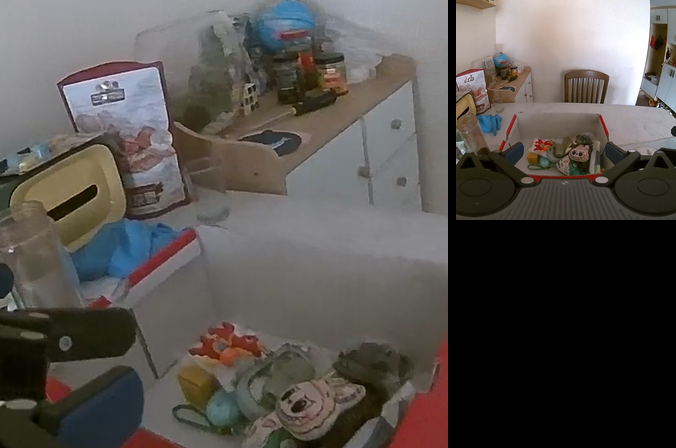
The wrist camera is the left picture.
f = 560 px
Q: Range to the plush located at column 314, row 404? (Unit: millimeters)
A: 334 millimeters
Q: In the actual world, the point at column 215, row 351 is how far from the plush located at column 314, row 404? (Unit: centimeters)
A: 11.4 centimeters
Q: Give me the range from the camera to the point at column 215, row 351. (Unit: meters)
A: 0.429 meters
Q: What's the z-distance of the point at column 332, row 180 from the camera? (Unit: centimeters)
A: 95.9 centimeters
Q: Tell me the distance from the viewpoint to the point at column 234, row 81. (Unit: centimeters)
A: 105.2 centimeters
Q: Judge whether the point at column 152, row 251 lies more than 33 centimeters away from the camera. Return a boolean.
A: true
